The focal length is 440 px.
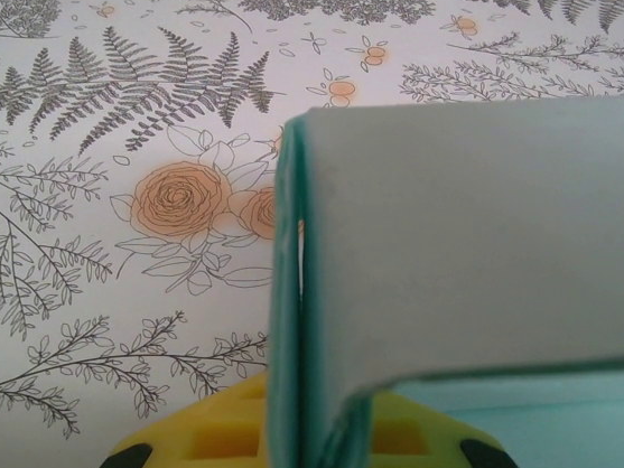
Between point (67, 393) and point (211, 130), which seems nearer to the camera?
point (67, 393)

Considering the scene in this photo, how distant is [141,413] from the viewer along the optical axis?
0.13m

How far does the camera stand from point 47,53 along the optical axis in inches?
9.19

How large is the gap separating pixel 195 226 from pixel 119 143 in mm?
62

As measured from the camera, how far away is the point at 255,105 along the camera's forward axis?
0.21 m

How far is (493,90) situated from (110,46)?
0.21 metres

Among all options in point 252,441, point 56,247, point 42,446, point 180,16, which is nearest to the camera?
point 252,441

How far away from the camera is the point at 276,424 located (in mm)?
69

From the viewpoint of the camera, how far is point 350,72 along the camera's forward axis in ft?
0.74

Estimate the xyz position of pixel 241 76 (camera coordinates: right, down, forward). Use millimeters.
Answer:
(-37, -81, 224)

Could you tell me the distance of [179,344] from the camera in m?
0.14

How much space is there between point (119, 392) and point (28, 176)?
0.358 feet

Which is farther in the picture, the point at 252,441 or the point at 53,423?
the point at 53,423

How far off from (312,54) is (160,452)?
218 mm

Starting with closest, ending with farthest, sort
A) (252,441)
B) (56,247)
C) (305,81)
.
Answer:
(252,441) → (56,247) → (305,81)

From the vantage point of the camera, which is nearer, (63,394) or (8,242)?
(63,394)

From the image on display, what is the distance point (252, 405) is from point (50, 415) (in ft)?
0.30

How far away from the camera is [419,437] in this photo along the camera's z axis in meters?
0.07

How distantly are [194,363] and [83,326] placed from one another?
4.2 centimetres

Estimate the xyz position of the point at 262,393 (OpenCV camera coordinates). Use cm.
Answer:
(-0.9, 3.0, 8.1)

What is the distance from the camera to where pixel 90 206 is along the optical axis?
0.17 m

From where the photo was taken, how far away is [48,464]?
12.3 cm

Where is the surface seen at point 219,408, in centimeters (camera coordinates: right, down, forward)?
(-1.6, 3.0, 7.4)
